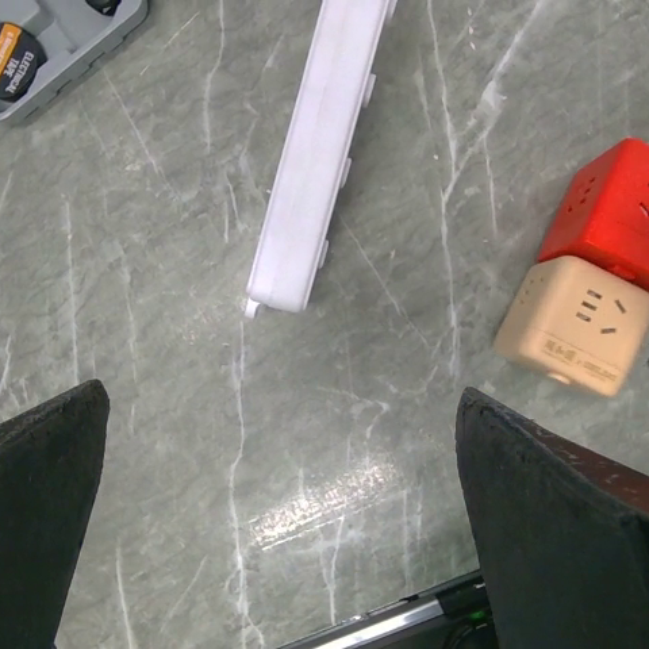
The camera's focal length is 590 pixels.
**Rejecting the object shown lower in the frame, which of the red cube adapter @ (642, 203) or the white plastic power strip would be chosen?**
The white plastic power strip

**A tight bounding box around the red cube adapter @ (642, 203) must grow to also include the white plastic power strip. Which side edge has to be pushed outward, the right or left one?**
Left

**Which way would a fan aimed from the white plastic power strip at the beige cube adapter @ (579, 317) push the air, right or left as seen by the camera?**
Right

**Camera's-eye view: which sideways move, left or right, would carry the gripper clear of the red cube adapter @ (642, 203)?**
Left

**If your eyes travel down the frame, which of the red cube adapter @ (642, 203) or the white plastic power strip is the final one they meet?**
The red cube adapter

